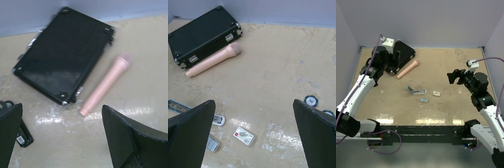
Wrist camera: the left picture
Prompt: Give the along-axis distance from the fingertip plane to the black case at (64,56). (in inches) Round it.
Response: 10 inches

